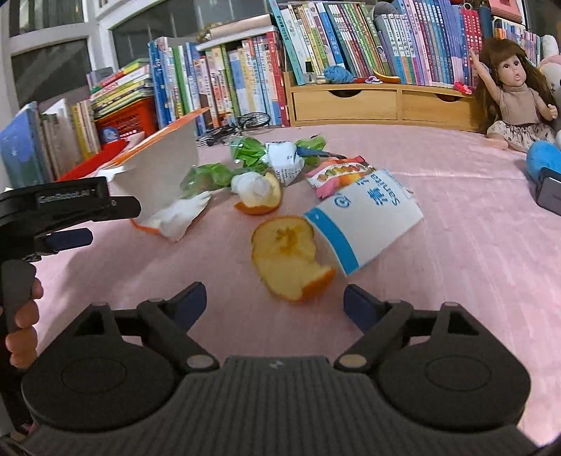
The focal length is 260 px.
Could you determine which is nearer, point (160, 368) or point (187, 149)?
point (160, 368)

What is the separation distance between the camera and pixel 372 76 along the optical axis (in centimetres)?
50.6

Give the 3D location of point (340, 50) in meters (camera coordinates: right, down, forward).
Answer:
(0.149, -0.414, 0.508)

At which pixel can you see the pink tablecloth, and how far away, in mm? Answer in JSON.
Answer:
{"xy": [438, 196], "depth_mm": 240}

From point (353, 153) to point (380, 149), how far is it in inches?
1.85

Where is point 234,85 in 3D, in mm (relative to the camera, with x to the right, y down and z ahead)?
(-114, -357, 597)

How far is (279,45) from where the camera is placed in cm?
49.7

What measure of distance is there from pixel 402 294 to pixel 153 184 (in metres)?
0.268

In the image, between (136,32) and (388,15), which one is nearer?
(388,15)

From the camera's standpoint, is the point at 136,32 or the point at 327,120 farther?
the point at 136,32

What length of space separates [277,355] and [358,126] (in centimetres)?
48.2

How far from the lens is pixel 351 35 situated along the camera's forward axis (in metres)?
0.481

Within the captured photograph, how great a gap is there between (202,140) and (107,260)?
381mm

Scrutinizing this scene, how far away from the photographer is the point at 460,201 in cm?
22.7

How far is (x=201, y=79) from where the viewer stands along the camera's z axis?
0.577 metres

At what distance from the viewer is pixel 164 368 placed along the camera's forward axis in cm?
5.0

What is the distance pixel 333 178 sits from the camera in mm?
265

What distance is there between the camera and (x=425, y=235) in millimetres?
196
